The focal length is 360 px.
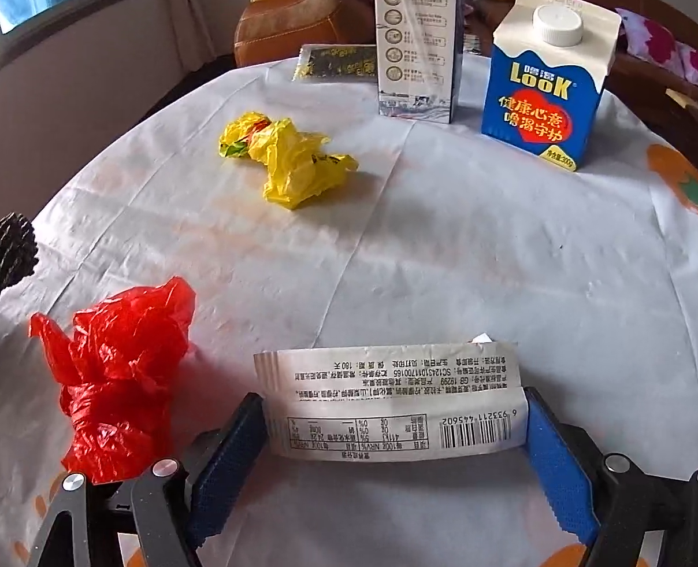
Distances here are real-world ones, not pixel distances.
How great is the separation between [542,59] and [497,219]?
10.7 centimetres

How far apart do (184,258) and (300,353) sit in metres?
0.100

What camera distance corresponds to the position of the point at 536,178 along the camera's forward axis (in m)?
0.184

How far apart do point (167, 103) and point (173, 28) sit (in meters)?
0.566

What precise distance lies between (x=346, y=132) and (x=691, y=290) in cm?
23.5

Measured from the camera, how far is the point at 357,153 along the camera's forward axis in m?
0.209

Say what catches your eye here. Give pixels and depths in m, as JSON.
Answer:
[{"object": "white printed wrapper", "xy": [386, 377], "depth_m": 0.104}, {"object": "dark flat packet", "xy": [334, 62], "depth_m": 0.277}, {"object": "yellow bag", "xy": [294, 158], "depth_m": 0.160}, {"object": "tall white carton", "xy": [418, 36], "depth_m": 0.187}, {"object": "crumpled red bag", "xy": [115, 377], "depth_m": 0.092}, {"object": "tablecloth", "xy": [450, 267], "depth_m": 0.150}]

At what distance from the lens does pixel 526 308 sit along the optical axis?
0.133 metres

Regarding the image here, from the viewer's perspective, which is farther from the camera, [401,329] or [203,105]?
[203,105]

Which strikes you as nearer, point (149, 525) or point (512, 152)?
point (149, 525)

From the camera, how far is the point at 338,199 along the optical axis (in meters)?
0.185

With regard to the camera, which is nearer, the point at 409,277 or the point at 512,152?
the point at 409,277

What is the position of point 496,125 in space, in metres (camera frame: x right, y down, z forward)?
(0.095, -0.108, 0.208)

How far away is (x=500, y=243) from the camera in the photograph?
156 mm

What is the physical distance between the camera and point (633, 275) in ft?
0.441

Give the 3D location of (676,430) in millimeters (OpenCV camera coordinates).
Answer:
(127, 57, 86)

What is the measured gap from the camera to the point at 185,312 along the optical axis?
10.9 centimetres

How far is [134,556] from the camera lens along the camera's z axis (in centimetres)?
8.5
